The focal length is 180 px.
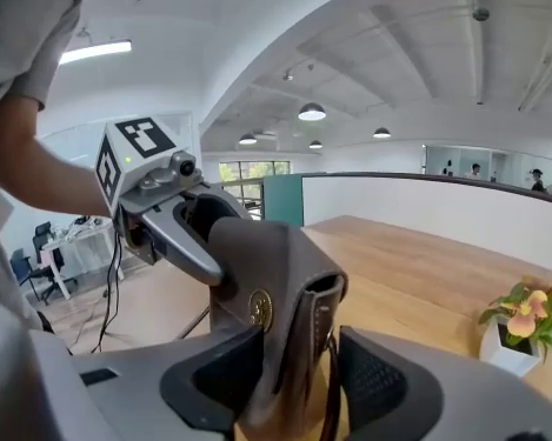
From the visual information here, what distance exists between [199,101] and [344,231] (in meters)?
3.732

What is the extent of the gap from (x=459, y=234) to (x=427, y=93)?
6014mm

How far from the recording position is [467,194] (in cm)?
43.2

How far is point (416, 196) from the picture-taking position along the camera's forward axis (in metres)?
0.615

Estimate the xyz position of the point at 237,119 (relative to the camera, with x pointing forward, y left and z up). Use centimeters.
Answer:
(555.5, 133.1, 331.2)

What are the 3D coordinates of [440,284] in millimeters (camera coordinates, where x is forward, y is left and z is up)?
(287, -377, -141)

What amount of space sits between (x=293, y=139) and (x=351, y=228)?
243.61 inches

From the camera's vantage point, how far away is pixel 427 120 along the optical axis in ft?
13.402

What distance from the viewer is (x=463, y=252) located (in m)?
0.397

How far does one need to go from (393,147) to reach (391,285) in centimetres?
674.1

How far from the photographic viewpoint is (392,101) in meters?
4.462

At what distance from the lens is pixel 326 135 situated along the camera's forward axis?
21.310ft

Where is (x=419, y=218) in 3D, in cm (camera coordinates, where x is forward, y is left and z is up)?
(61.4, -60.9, 2.4)

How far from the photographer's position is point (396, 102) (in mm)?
4496

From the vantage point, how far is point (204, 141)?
17.219ft

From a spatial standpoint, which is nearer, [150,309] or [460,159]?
[150,309]

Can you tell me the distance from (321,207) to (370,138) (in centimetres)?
615.5

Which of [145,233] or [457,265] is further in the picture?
[457,265]

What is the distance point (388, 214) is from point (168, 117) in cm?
386.7

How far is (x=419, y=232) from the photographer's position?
607 millimetres

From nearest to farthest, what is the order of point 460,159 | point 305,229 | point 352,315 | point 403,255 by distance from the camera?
1. point 352,315
2. point 403,255
3. point 305,229
4. point 460,159

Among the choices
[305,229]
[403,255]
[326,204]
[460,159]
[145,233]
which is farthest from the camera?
[460,159]

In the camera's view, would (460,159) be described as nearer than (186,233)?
No
